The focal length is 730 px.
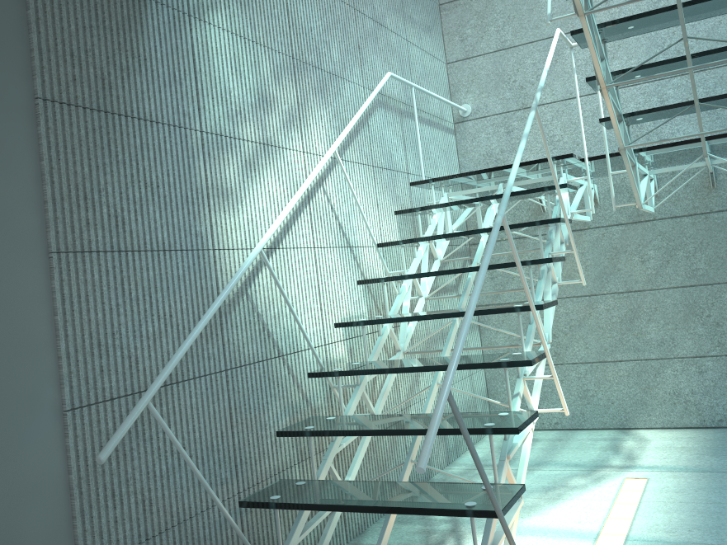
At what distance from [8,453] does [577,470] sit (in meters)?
2.76

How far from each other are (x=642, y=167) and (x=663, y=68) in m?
0.73

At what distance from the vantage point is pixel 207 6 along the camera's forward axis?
2562 mm

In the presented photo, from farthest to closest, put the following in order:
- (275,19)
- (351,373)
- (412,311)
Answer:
(412,311), (275,19), (351,373)

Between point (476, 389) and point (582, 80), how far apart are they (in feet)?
6.60

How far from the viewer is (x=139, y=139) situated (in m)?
2.20

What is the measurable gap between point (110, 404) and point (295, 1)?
194cm

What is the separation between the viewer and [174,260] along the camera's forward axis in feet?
7.46

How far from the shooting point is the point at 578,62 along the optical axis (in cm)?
441

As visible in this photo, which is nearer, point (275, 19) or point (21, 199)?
point (21, 199)

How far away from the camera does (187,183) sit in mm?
2364

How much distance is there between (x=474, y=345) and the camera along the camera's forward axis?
183 inches

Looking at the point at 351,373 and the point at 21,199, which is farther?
the point at 351,373

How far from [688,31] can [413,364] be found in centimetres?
285

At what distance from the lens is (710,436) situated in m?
4.00

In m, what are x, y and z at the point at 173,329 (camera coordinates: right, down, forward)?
(-0.58, 0.17, 2.24)

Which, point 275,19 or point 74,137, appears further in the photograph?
point 275,19

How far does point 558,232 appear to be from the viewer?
10.7 ft

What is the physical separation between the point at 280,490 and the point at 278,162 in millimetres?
1233

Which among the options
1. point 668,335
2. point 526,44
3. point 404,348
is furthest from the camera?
point 526,44

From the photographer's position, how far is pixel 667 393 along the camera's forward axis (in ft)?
14.0

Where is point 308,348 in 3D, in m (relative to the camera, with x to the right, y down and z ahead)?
(-0.22, 0.30, 2.91)

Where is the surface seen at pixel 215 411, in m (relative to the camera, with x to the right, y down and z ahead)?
(-0.47, 0.45, 2.38)
